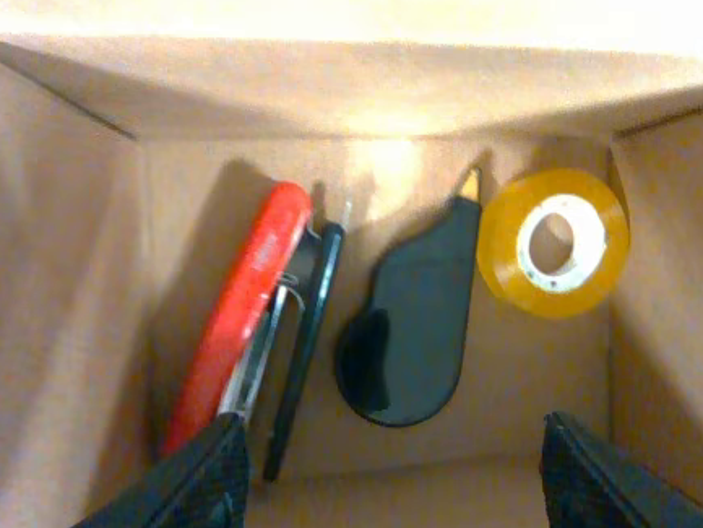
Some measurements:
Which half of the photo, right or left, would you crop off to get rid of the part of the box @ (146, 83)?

left

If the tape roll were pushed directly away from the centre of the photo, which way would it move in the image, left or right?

right

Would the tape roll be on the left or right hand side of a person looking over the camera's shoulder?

right

